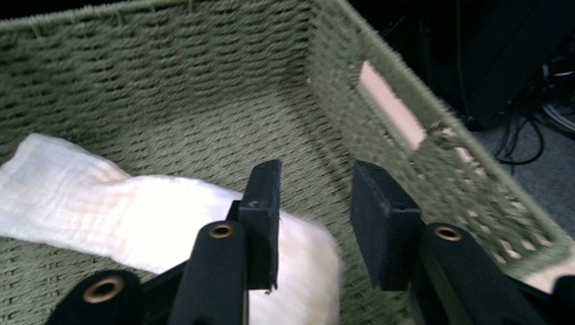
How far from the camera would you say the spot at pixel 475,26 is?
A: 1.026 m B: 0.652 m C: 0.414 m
A: 1.026 m
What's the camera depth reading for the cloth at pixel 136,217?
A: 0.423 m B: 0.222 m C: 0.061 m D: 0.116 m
B: 0.222 m
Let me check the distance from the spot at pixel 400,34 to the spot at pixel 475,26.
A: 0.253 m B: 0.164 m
A: 0.253 m
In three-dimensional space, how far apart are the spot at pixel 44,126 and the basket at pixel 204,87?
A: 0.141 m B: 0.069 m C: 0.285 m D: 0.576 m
A: 0.141 m
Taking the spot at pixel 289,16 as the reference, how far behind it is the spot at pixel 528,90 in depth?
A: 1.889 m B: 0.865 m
B: 0.865 m
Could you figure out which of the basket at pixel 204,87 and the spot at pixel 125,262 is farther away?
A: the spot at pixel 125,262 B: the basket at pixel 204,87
B: the basket at pixel 204,87
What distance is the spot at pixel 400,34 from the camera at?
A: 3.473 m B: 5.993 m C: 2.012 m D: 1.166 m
D: 1.166 m
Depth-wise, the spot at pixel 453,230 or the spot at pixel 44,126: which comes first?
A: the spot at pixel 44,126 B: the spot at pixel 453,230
B: the spot at pixel 453,230
